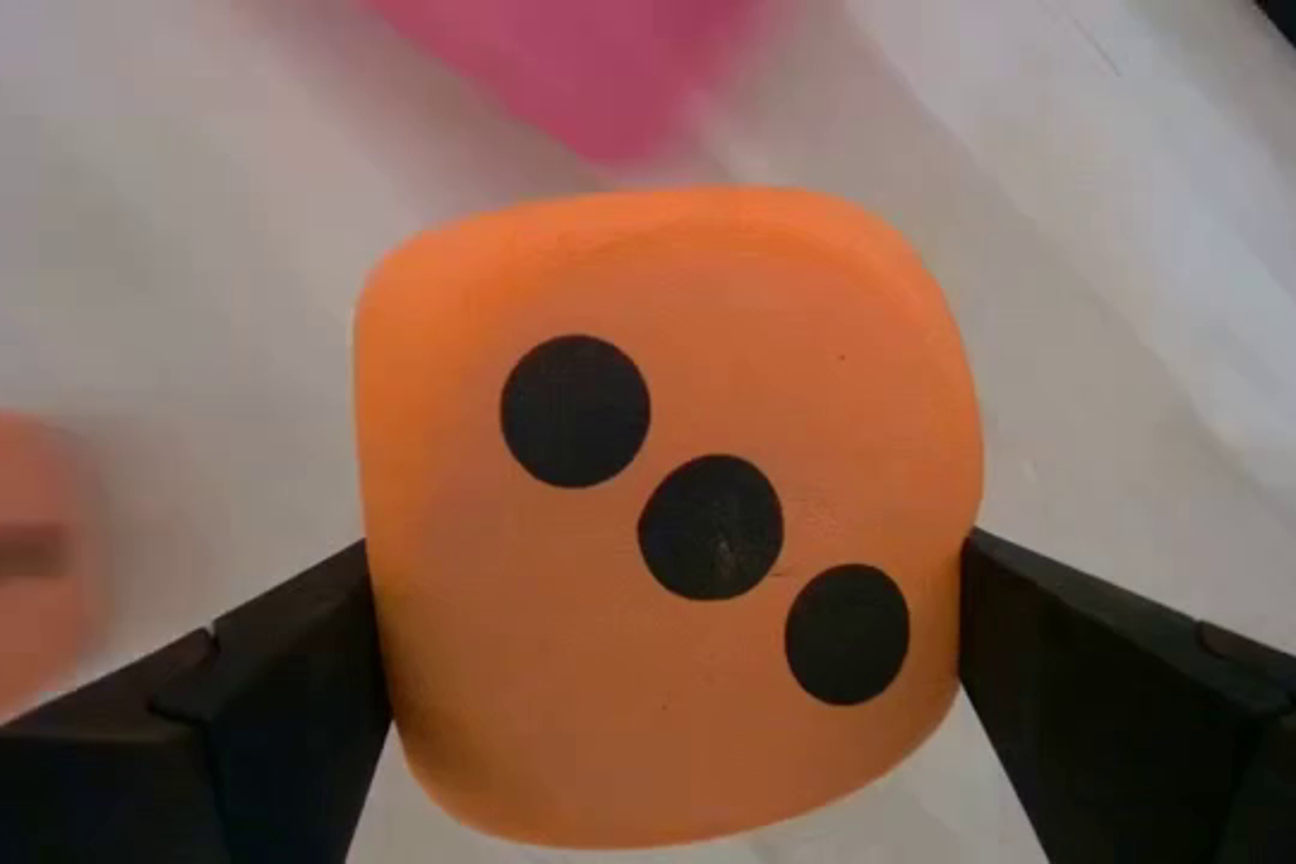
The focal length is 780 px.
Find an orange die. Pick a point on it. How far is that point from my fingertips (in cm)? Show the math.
Where the fingertips would meet: pixel (686, 562), depth ≈ 10.9 cm
Orange die: pixel (670, 445), depth ≈ 8.6 cm
Ahead = object depth − fingertip depth = 8.6 − 10.9 = -2.3 cm
Right of the fingertips ≈ -0.4 cm
Down from the fingertips ≈ -1.7 cm
Straight-line distance = √(ahead² + right² + down²) = √((-2.3)² + (-0.4)² + (-1.7)²) = 2.9 cm
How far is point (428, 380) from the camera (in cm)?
8.3
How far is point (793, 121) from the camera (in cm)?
23.3
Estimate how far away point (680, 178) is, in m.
0.232
